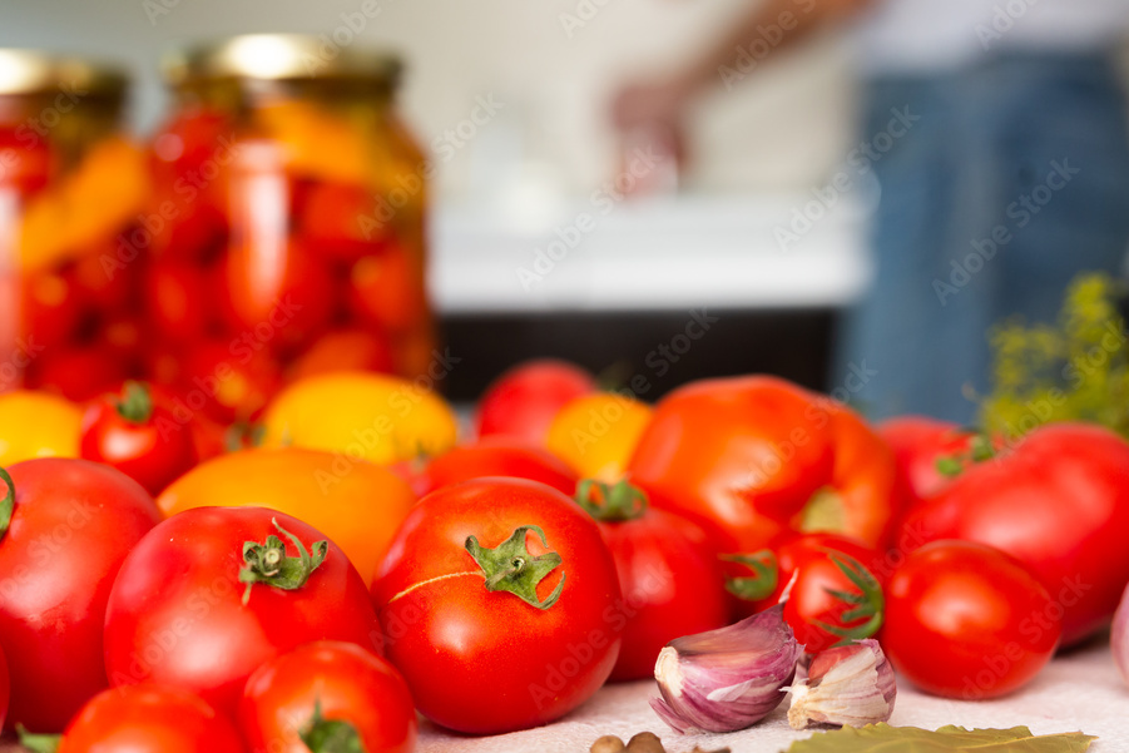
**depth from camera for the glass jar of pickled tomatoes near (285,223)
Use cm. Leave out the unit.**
59.2

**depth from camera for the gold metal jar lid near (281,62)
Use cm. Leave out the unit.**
59.8

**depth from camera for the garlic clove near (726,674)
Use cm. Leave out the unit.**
39.1

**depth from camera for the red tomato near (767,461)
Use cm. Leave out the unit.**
47.6

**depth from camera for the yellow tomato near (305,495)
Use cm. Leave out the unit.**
44.0

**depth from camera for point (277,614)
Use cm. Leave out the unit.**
37.4

